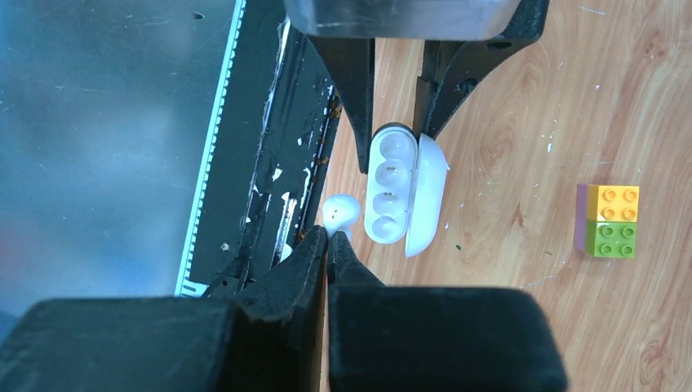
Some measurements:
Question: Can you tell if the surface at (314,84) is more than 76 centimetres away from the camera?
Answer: No.

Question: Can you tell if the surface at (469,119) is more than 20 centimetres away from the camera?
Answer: Yes.

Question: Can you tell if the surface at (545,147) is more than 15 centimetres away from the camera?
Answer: Yes.

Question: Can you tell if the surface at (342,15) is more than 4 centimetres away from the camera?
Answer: Yes.

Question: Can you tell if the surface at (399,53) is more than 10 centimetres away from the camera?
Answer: Yes.

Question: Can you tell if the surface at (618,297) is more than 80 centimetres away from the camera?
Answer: No.

